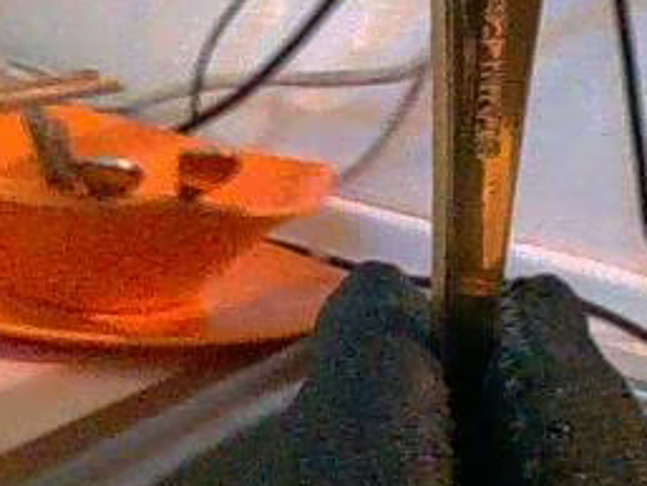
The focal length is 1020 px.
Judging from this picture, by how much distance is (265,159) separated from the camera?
0.482 metres

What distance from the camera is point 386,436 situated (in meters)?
0.070

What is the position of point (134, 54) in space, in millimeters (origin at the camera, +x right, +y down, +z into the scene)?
(-111, -111, 600)

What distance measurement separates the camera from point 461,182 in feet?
0.272

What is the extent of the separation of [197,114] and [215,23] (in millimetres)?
54

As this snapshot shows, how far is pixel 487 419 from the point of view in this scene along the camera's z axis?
83 mm

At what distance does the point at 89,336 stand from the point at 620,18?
0.249 meters

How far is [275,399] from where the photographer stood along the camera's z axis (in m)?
0.378

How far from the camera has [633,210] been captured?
1.633 feet

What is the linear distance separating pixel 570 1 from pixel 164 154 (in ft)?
0.695

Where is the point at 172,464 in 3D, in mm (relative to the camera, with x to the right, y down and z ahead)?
(-47, 69, 317)

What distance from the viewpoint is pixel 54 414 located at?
32.2 cm

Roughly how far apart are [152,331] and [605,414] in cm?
33.3

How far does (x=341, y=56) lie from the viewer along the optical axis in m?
0.537

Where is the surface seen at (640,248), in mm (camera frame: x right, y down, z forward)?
(159, 3, 498)

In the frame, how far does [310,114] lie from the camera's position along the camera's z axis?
552mm
